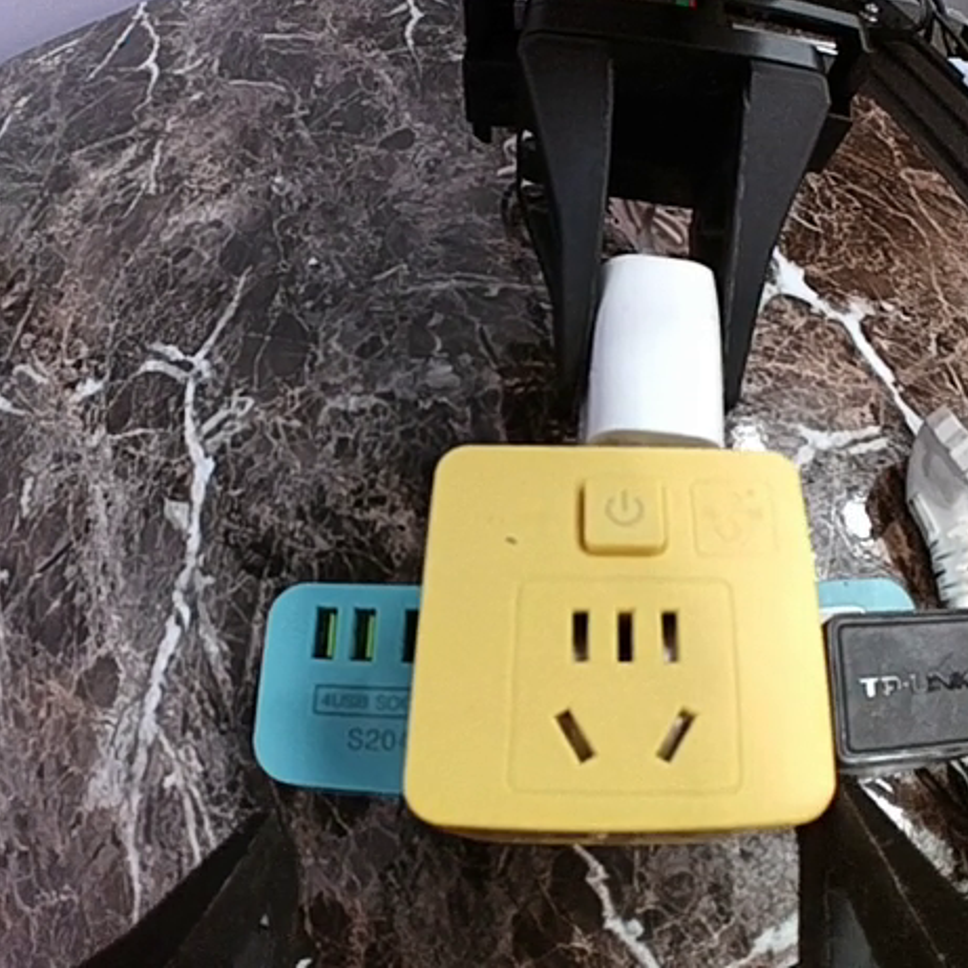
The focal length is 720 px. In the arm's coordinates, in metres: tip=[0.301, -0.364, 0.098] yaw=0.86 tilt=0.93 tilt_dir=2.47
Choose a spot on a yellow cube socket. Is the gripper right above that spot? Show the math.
Yellow cube socket: pixel (622, 685)
Spot straight below the gripper: (516, 849)
Offset right in the picture ≈ 0.015 m
Offset up in the picture ≈ 0.022 m
Picture right, in the arm's axes = (cos(yaw), sin(yaw)) = (cos(0.86), sin(0.86)) = (0.652, 0.758)
Picture up, in the arm's axes = (-sin(yaw), cos(yaw)) = (-0.758, 0.652)
Move = offset right * picture right + offset up * picture up = 0.015 * (0.652, 0.758) + 0.022 * (-0.758, 0.652) = (-0.007, 0.026) m
New position = tip + move = (0.301, -0.364) + (-0.007, 0.026) = (0.294, -0.338) m
Distance to move = sqrt((-0.007)^2 + 0.026^2) = 0.027 m
Lined up (within 0.02 m)? 0.027 >= 0.02, so no
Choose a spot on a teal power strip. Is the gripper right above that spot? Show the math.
Teal power strip: pixel (332, 706)
Spot straight below the gripper: (516, 849)
Offset right in the picture ≈ -0.044 m
Offset up in the picture ≈ 0.031 m
Picture right, in the arm's axes = (cos(yaw), sin(yaw)) = (cos(0.86), sin(0.86)) = (0.652, 0.758)
Picture up, in the arm's axes = (-sin(yaw), cos(yaw)) = (-0.758, 0.652)
Move = offset right * picture right + offset up * picture up = -0.044 * (0.652, 0.758) + 0.031 * (-0.758, 0.652) = (-0.052, -0.013) m
New position = tip + move = (0.301, -0.364) + (-0.052, -0.013) = (0.249, -0.377) m
Distance to move = sqrt((-0.052)^2 + (-0.013)^2) = 0.054 m
Lined up (within 0.02 m)? 0.054 >= 0.02, so no
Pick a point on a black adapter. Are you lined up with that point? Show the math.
Black adapter: pixel (916, 679)
Spot straight below the gripper: (516, 849)
Offset right in the picture ≈ 0.068 m
Offset up in the picture ≈ 0.021 m
Picture right, in the arm's axes = (cos(yaw), sin(yaw)) = (cos(0.86), sin(0.86)) = (0.652, 0.758)
Picture up, in the arm's axes = (-sin(yaw), cos(yaw)) = (-0.758, 0.652)
Move = offset right * picture right + offset up * picture up = 0.068 * (0.652, 0.758) + 0.021 * (-0.758, 0.652) = (0.028, 0.065) m
New position = tip + move = (0.301, -0.364) + (0.028, 0.065) = (0.329, -0.299) m
Distance to move = sqrt(0.028^2 + 0.065^2) = 0.071 m
Lined up (within 0.02 m)? 0.071 >= 0.02, so no
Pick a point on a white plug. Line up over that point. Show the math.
White plug: pixel (958, 486)
Spot straight below the gripper: (516, 849)
Offset right in the picture ≈ 0.121 m
Offset up in the picture ≈ 0.080 m
Picture right, in the arm's axes = (cos(yaw), sin(yaw)) = (cos(0.86), sin(0.86)) = (0.652, 0.758)
Picture up, in the arm's axes = (-sin(yaw), cos(yaw)) = (-0.758, 0.652)
Move = offset right * picture right + offset up * picture up = 0.121 * (0.652, 0.758) + 0.080 * (-0.758, 0.652) = (0.018, 0.144) m
New position = tip + move = (0.301, -0.364) + (0.018, 0.144) = (0.319, -0.220) m
Distance to move = sqrt(0.018^2 + 0.144^2) = 0.145 m
Lined up already (within 0.02 m)? 0.145 >= 0.02, so no
